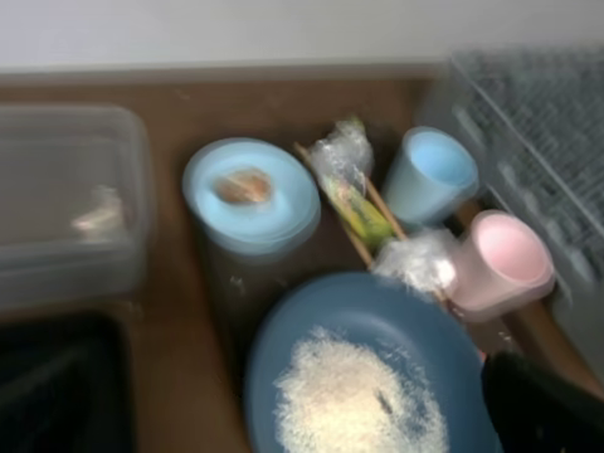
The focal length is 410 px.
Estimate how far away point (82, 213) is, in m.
0.386
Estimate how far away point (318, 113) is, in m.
0.557
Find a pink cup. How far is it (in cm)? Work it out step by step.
Location: (501, 257)
Edge pixels: (457, 279), (540, 241)
Span in pixels = √((540 - 457)² + (279 - 241)²) = 91 px
True span ≈ 8.6 cm
Distance = focal length × true span / span in pixels = 410 × 8.6 / 91 = 38.7 cm
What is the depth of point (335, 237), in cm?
44.0
